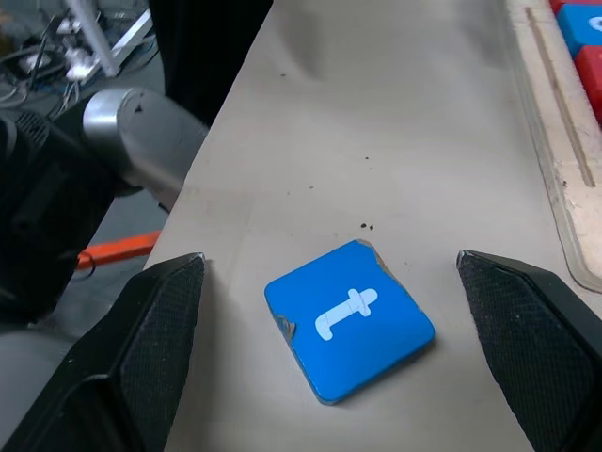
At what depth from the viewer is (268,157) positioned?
0.13 metres

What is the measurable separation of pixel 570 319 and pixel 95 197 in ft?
0.93

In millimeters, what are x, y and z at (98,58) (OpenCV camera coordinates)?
(-734, -623, 1364)

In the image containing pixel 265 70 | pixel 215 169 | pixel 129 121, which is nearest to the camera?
pixel 215 169

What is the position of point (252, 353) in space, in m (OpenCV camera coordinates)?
(-0.011, 0.032, 0.094)

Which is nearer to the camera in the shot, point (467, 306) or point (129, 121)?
point (467, 306)

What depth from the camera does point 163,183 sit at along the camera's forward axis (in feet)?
0.99

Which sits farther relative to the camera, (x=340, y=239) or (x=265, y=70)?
(x=265, y=70)

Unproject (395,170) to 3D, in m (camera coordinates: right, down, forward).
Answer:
(0.034, -0.019, 0.126)

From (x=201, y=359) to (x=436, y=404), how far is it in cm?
5.7

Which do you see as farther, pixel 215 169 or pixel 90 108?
pixel 90 108

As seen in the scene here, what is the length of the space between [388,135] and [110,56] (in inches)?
59.77

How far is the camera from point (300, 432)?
0.08 m

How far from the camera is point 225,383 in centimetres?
9.0

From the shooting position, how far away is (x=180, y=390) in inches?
3.25

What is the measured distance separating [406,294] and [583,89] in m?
0.11

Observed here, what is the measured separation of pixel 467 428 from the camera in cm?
8.0

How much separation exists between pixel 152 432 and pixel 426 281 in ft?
0.25

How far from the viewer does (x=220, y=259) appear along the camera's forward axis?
110 millimetres

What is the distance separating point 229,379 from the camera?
9.0 cm

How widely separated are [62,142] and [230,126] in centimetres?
15.8

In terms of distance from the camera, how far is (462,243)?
10.9 cm

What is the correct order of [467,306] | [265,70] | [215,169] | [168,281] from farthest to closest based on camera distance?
1. [265,70]
2. [215,169]
3. [467,306]
4. [168,281]
